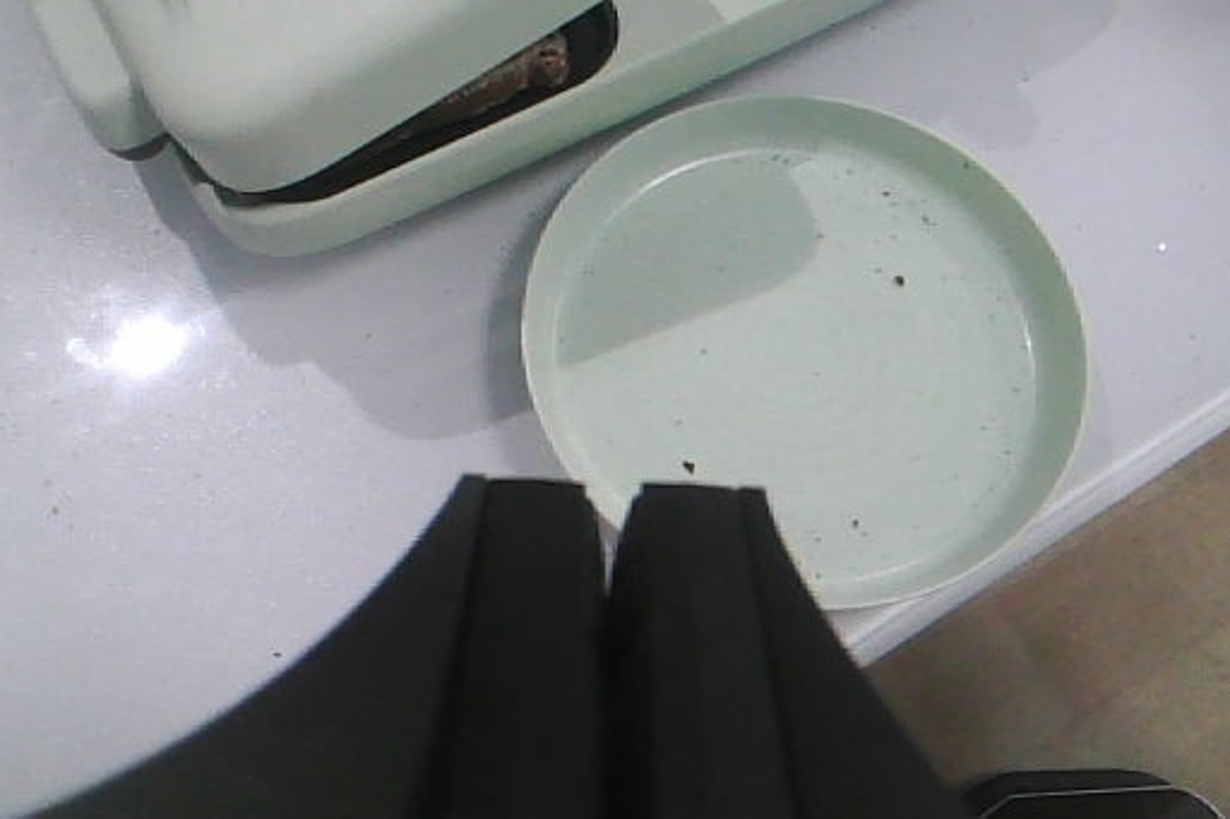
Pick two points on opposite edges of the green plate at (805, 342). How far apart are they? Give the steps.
Actual span ≈ 18.7 cm
Opposite edges: (541, 233), (1076, 449)
Span in pixels = √((1076 - 541)² + (449 - 233)²) = 577 px
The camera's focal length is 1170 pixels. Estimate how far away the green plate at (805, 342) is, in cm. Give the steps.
Depth = focal length · actual span / span in pixels = 1170 · 18.7 / 577 = 37.9 cm
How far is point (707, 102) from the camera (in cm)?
42.2
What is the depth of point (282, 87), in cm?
32.0
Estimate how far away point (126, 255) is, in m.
0.414
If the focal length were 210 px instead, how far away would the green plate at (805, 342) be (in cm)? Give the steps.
Depth = focal length · actual span / span in pixels = 210 · 18.7 / 577 = 6.8 cm
